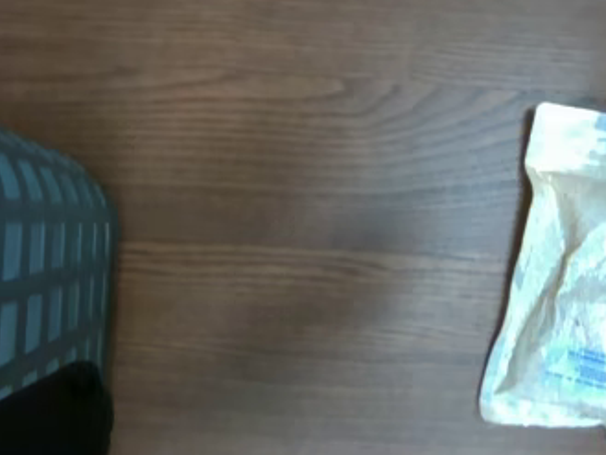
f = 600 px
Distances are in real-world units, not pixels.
As the crow flies, the point at x=102, y=153 to the point at x=0, y=133 is 14.3cm.
From the viewpoint of this photo, the point at x=102, y=153 is 45.0cm away.
The camera sees the point at x=544, y=415 at a depth of 40.7cm.
The point at x=422, y=452 has a depth from the camera of 42.9cm.
